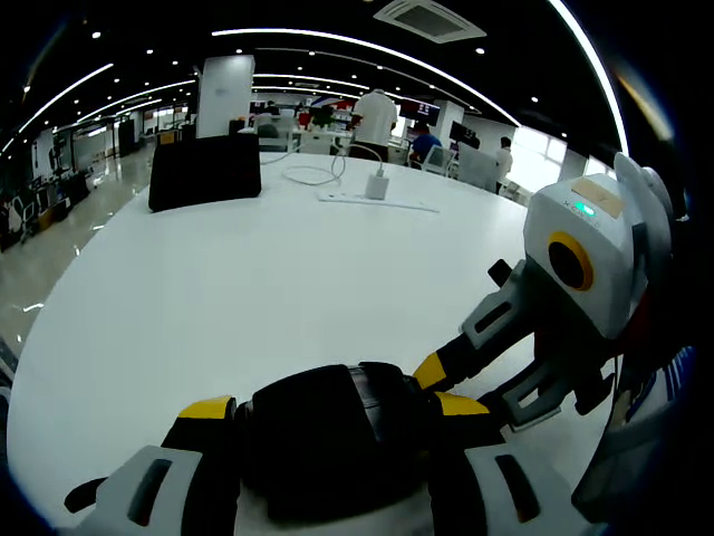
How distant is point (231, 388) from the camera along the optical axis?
0.139 metres

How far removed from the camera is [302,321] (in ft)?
0.659

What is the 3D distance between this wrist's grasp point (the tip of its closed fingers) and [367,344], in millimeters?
79

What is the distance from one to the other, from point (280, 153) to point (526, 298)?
0.973 metres

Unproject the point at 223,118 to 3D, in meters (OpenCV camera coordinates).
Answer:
(-2.582, -3.489, 3.656)

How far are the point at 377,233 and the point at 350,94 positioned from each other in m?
6.461

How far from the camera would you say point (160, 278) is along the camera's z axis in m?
0.202

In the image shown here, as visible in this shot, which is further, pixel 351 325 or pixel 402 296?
pixel 402 296

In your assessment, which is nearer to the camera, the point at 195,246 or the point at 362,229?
the point at 195,246

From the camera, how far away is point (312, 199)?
439mm

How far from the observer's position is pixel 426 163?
211.7cm

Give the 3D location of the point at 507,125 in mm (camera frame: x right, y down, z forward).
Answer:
(4158, -4055, 4011)

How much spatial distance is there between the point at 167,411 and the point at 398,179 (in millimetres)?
848

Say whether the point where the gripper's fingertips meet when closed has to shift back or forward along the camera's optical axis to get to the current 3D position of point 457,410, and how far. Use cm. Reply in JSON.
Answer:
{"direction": "back", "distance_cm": 3.6}

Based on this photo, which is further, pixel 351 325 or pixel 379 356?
pixel 351 325

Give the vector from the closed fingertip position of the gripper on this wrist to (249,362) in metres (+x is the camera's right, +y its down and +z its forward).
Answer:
(-0.074, 0.000, 0.043)

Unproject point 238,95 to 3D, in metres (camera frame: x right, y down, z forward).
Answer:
(-2.282, -4.001, 3.487)

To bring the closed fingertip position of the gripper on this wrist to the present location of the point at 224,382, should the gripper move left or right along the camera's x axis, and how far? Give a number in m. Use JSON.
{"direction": "left", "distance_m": 0.088}

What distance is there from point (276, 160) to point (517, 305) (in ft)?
2.666

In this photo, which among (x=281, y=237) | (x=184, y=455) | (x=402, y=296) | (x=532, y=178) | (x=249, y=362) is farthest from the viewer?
(x=532, y=178)

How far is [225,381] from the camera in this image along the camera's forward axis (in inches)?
5.60

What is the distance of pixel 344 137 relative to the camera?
2802 millimetres

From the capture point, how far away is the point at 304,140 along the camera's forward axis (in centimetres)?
287.3

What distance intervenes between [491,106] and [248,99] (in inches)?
220.45

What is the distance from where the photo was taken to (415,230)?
404mm

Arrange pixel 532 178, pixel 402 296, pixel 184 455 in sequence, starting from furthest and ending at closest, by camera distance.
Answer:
1. pixel 532 178
2. pixel 402 296
3. pixel 184 455

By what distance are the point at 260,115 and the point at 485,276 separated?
10.797 feet
